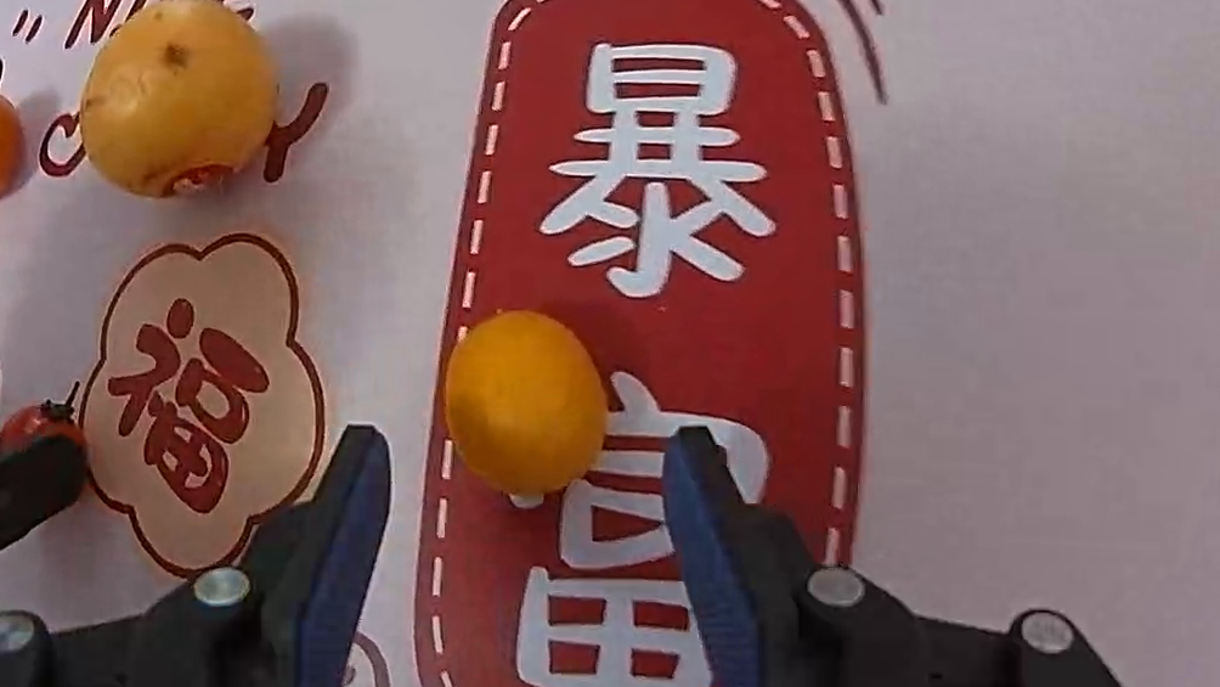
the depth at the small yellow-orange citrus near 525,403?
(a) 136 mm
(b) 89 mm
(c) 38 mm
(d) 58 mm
a
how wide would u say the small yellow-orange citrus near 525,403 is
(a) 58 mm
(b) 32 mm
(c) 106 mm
b
